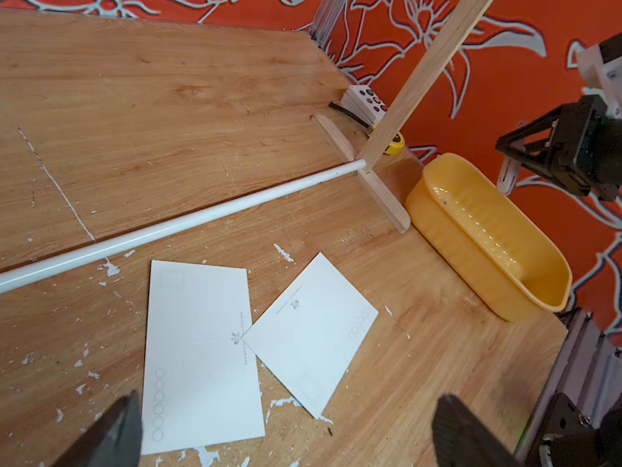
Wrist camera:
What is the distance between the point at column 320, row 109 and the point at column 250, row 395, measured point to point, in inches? 17.9 inches
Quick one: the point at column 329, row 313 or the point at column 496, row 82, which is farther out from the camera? the point at column 496, row 82
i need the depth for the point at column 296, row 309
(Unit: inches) 14.9 inches
